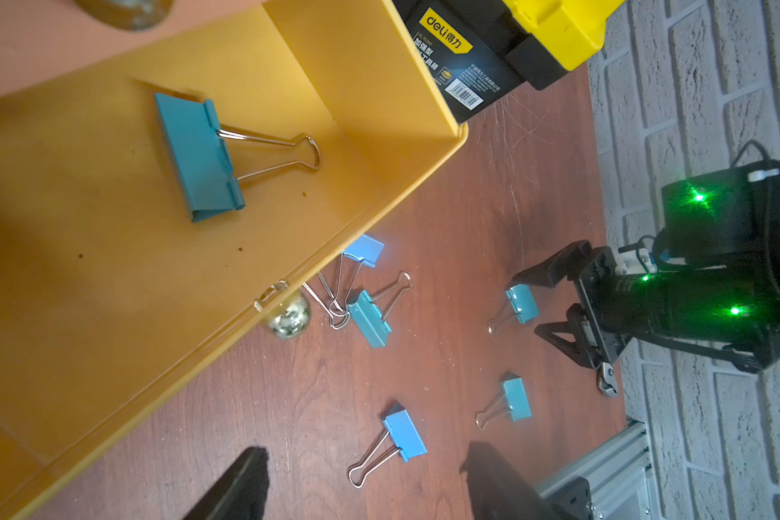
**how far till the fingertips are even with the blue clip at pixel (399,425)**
~15.0 centimeters

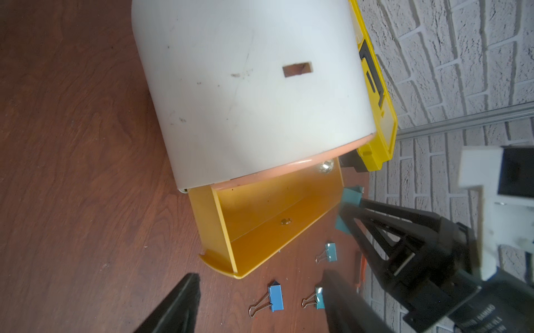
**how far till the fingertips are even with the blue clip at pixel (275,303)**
~17.5 centimeters

